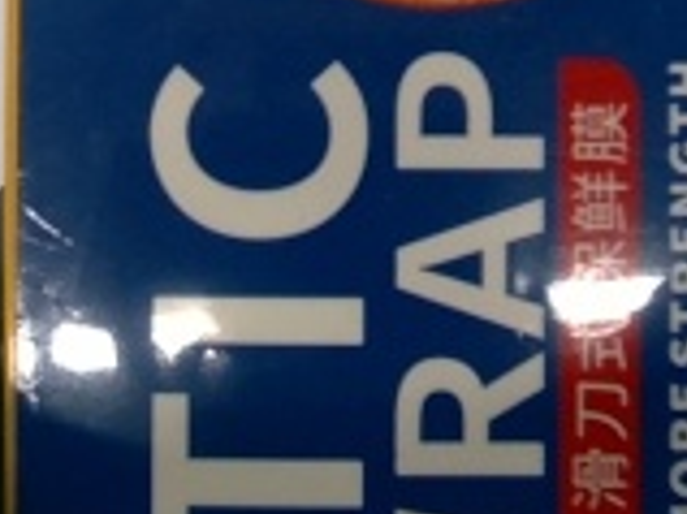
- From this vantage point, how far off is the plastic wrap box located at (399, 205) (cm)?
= 5.7
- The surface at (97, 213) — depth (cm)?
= 5.7
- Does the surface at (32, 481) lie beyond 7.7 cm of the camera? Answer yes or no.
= No.
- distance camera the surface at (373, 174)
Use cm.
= 5.7
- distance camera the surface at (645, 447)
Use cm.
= 6.0
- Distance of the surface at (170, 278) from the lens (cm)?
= 5.7
